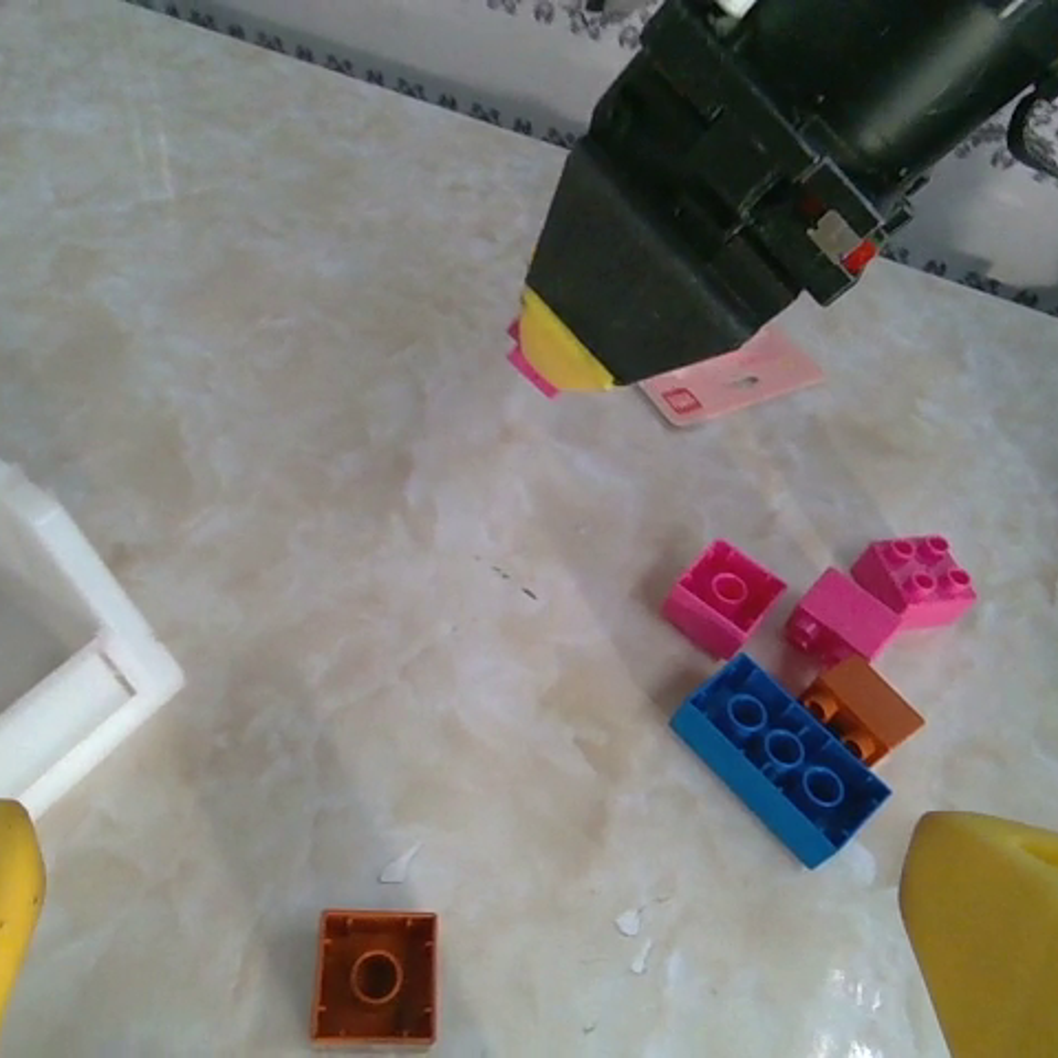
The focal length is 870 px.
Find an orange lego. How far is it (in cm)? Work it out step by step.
Location: (854, 699)
Opposite edges: (839, 733), (887, 685)
Apparent size = sqrt((887 - 839)^2 + (733 - 685)^2) = 68 px
Physical size: about 2.2 cm
Depth = focal length * physical size / apparent size = 870 * 2.2 / 68 = 28.1 cm
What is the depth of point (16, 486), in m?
0.240
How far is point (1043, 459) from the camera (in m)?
0.413
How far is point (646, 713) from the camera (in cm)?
30.7
